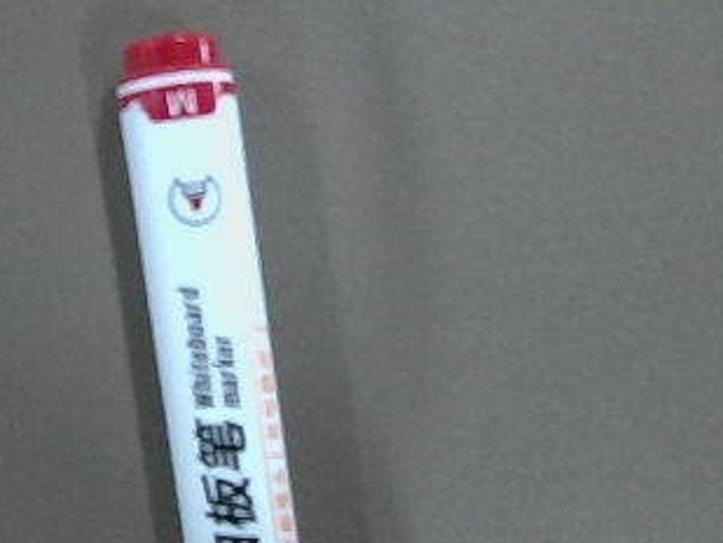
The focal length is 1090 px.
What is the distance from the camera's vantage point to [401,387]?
6.20 inches

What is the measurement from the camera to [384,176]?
0.156 meters

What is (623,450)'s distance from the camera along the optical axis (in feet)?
0.537

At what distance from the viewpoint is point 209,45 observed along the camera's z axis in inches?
5.40

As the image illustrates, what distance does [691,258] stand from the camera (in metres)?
0.165

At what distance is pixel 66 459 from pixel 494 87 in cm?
8.1

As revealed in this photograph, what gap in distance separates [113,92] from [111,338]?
0.113 ft

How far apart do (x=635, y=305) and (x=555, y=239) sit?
0.050 feet

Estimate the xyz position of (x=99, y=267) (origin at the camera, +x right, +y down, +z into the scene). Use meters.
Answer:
(-0.037, 0.000, 0.149)

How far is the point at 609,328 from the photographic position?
0.163m

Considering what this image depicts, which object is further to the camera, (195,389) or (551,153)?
(551,153)

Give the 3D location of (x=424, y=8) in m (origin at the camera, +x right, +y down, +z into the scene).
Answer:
(0.009, -0.038, 0.157)

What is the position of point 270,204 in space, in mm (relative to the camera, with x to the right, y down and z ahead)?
(-13, -9, 153)

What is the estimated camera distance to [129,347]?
15.0 cm

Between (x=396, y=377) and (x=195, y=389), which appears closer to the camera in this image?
(x=195, y=389)

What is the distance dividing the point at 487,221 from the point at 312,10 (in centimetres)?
3.9

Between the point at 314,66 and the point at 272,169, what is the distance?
1.6 cm

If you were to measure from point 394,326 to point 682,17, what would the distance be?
2.42 inches

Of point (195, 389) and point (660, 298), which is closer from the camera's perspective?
point (195, 389)

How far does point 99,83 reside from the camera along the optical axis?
149 millimetres

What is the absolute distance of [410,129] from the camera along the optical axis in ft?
0.515
